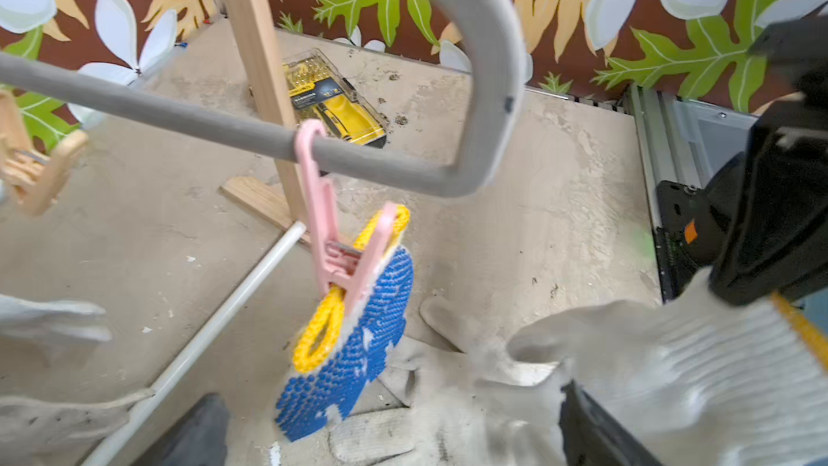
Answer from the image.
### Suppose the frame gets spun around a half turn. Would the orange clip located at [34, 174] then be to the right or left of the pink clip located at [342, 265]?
Right

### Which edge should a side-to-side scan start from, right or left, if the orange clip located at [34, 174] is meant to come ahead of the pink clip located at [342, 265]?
Left

